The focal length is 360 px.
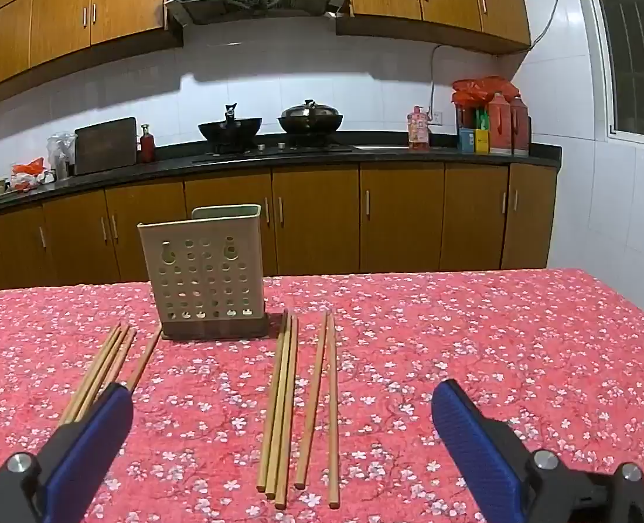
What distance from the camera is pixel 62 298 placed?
498mm

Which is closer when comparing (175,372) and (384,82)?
(175,372)

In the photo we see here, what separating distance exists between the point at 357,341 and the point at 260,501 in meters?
0.224

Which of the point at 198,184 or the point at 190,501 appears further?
the point at 198,184

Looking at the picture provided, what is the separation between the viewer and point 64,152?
168.1 cm

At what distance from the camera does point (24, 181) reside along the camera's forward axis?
5.292 ft

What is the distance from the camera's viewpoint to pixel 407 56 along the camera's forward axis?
191.0 cm

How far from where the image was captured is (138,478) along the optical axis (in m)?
0.206

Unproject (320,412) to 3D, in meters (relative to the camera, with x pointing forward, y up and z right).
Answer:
(0.291, -0.129, 0.000)

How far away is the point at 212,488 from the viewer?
0.209 metres

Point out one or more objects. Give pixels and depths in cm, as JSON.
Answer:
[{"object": "table", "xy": [548, 348], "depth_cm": 36.5}, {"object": "beige perforated utensil holder", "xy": [207, 279], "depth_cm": 38.0}]

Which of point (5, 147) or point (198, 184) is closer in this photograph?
point (198, 184)

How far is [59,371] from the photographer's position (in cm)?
31.7

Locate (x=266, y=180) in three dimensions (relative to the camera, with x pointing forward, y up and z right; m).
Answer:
(1.490, 0.347, -0.228)

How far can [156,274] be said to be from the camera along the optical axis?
0.371 meters

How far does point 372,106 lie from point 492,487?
2.164 meters

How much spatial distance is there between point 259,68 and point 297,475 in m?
2.062

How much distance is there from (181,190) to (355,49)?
1.318 meters
